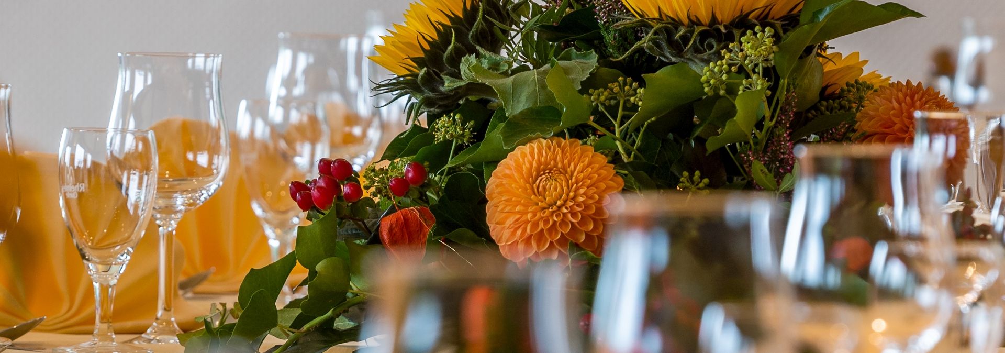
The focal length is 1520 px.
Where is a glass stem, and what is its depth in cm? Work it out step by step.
Pixel: (166, 269)
Edge pixels: (165, 325), (168, 215)
Apparent size = √((168 − 165)² + (325 − 215)²) = 110 px
Actual size ≈ 8.3 cm
Depth = focal length × actual size ÷ apparent size = 1520 × 8.3 ÷ 110 = 114.7 cm
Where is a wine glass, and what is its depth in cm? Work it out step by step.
Pixel: (181, 149)
Edge pixels: (175, 54), (175, 342)
Apparent size = 342 − 54 = 288 px
Actual size ≈ 22.7 cm
Depth = focal length × actual size ÷ apparent size = 1520 × 22.7 ÷ 288 = 119.8 cm
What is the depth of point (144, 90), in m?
1.201
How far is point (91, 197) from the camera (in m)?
1.042
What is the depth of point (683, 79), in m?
0.788
